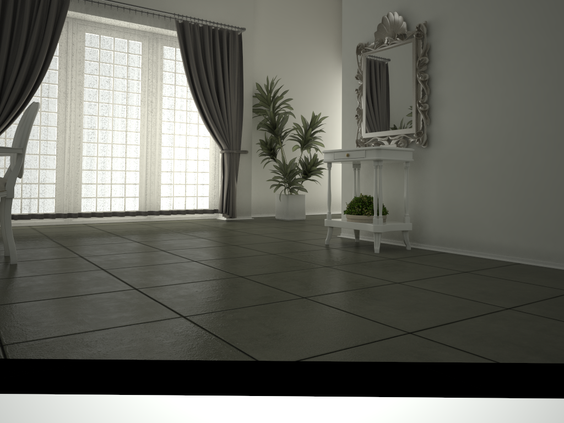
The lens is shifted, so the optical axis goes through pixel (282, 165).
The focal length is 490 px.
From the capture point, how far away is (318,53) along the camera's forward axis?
812 cm

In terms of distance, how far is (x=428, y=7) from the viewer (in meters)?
3.95

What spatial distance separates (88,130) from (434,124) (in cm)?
390

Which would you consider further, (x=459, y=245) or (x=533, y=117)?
(x=459, y=245)

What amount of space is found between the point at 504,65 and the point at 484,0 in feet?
1.73

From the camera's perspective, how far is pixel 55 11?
535 centimetres

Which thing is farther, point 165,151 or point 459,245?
point 165,151

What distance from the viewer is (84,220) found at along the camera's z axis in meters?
5.93

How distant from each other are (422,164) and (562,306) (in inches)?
77.4

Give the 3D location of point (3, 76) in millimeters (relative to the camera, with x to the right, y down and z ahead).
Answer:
(-2960, -943, 5169)

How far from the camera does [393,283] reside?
2555 millimetres

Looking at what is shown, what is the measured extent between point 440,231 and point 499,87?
1161mm

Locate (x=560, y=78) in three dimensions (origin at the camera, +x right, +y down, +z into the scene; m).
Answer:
(1.77, -0.55, 3.08)

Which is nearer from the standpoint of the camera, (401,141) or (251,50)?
(401,141)

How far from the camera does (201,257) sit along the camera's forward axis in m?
3.38

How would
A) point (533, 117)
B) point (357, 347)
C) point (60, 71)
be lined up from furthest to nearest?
point (60, 71) > point (533, 117) > point (357, 347)

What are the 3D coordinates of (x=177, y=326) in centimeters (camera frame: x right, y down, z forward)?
(-38, 58, 176)

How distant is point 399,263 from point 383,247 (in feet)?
2.59

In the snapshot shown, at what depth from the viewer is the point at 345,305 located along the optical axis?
209 cm

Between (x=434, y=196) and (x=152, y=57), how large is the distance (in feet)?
13.1

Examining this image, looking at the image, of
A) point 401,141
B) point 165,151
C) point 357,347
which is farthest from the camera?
point 165,151

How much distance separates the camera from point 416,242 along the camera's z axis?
3993 mm

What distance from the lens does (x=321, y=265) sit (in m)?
3.08
